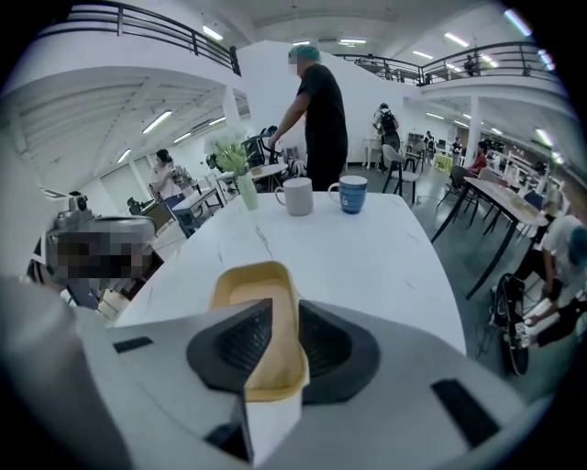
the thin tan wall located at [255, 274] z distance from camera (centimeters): 23.3
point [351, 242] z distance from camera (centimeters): 28.7
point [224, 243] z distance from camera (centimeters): 36.5
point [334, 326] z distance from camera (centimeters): 6.8
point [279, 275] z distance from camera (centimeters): 23.5
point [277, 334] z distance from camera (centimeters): 17.1
